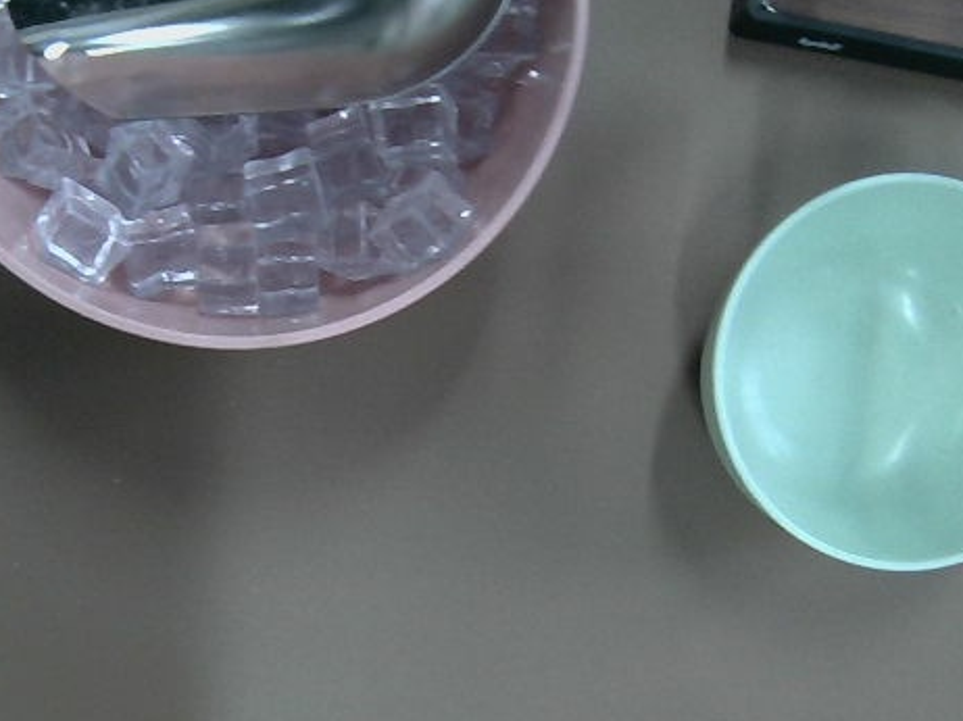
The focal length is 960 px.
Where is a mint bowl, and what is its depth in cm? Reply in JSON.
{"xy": [874, 357], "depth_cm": 37.0}
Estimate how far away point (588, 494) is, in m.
0.374
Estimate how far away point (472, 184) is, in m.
0.302
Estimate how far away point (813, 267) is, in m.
0.359
